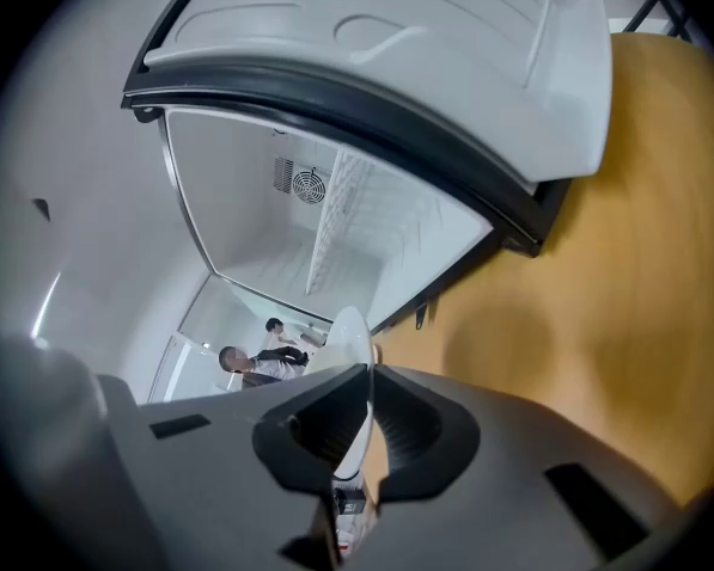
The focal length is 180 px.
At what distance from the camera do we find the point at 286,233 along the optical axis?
19.79 inches

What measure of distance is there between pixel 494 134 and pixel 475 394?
0.437ft

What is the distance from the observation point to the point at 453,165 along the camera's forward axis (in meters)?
0.084

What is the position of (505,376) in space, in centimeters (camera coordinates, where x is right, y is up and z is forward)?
(14.1, -9.1, 13.2)

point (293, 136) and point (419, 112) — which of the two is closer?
point (419, 112)

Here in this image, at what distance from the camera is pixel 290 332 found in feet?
8.353

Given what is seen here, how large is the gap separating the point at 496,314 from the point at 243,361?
1.534 m

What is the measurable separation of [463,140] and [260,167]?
1.442 feet

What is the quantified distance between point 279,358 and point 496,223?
1571mm

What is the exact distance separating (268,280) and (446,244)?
1.314 ft

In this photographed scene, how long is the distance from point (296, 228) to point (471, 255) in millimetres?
459

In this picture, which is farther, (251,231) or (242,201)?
(251,231)

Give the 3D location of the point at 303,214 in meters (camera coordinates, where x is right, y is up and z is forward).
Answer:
(-0.146, 0.189, 0.455)

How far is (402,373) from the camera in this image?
0.303 feet

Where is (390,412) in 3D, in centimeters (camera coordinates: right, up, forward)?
(1.7, -7.1, 8.8)

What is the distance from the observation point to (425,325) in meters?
0.302

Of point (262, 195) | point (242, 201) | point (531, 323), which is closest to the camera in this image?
point (531, 323)

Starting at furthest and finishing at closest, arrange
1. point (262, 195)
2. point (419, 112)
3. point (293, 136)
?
point (262, 195), point (293, 136), point (419, 112)

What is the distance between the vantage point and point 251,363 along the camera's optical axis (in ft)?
4.011

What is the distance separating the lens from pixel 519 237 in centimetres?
10.8

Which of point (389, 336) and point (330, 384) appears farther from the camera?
point (389, 336)

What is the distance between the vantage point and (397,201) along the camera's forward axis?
0.364 m

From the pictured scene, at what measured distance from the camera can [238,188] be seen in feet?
1.057
